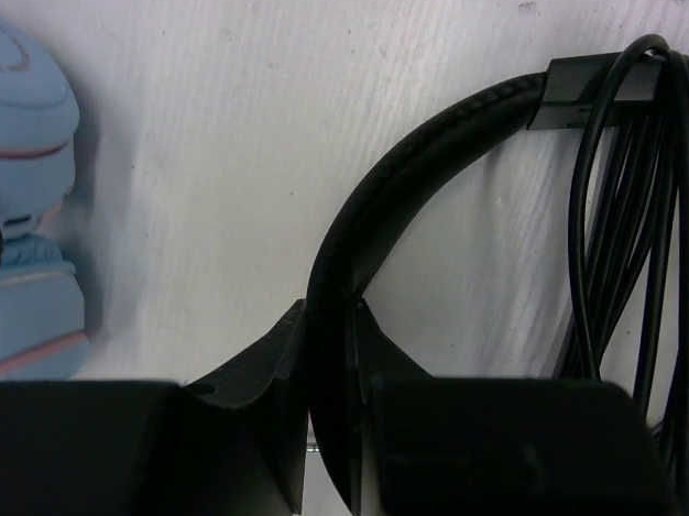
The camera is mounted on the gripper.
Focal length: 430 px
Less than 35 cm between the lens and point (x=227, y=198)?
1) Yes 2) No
1) Yes
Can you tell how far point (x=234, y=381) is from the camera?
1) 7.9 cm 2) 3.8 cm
1) 7.9 cm
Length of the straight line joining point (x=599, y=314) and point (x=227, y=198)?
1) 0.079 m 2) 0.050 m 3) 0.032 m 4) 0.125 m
4) 0.125 m
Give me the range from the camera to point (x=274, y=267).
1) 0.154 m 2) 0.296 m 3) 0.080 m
1) 0.154 m
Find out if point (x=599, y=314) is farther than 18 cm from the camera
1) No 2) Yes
1) No
